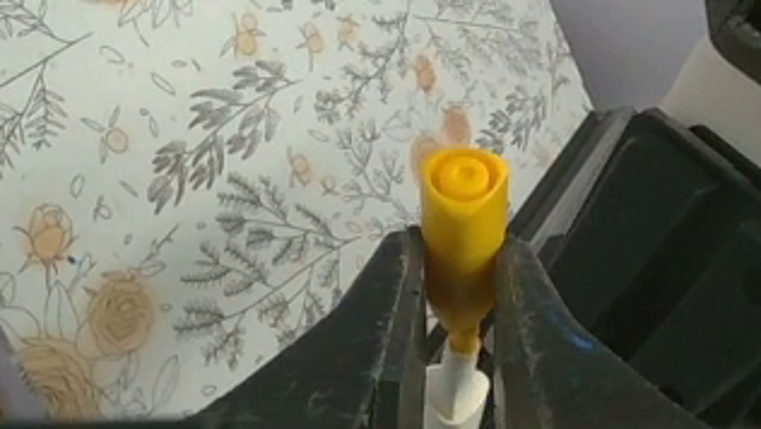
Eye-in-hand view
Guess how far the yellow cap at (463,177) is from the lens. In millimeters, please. about 131mm
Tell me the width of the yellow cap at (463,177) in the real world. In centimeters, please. about 1.0cm
